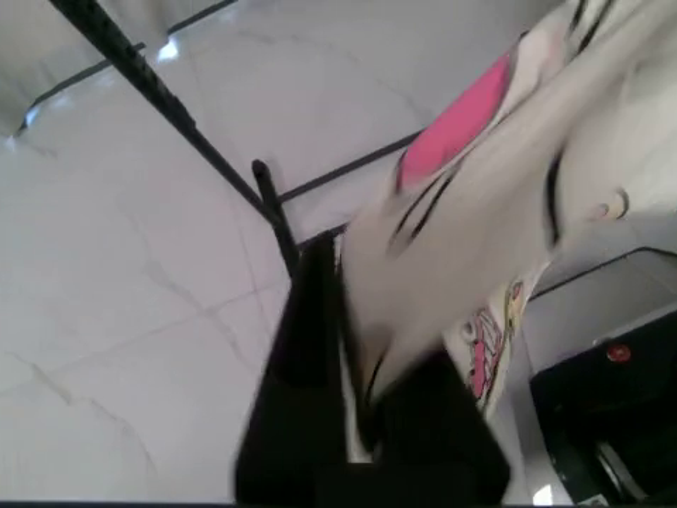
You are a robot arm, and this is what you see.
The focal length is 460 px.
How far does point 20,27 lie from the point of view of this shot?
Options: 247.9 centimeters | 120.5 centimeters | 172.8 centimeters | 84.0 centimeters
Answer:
120.5 centimeters
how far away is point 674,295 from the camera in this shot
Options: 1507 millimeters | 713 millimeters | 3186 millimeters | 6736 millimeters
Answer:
713 millimeters
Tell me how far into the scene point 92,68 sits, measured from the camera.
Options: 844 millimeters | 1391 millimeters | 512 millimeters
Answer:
1391 millimeters
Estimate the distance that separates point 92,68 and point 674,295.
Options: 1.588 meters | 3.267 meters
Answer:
1.588 meters
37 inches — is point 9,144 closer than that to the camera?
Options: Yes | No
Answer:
No
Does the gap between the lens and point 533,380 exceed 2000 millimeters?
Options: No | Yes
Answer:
No
